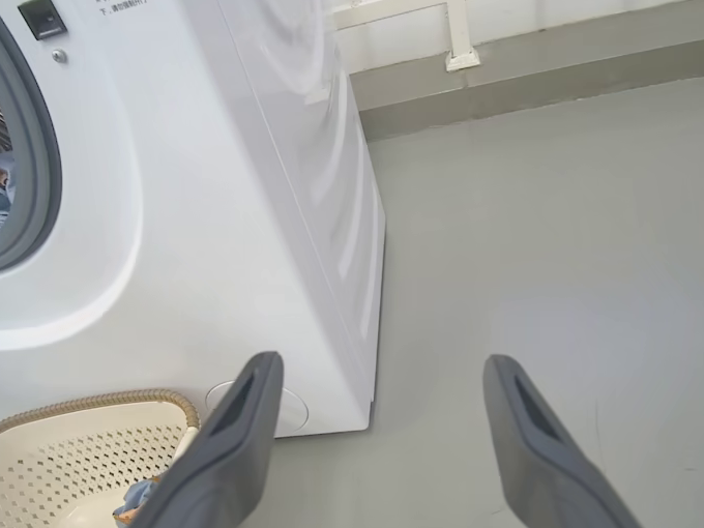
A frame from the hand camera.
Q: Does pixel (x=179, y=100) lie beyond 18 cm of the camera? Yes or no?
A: yes
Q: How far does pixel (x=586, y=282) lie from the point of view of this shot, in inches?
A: 24.0 in
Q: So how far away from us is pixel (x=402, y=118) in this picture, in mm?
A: 1001 mm
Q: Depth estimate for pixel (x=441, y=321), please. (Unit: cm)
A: 62.6 cm
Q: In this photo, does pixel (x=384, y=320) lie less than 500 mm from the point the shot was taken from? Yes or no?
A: no
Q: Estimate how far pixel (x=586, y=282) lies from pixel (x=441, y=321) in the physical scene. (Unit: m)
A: 0.178 m
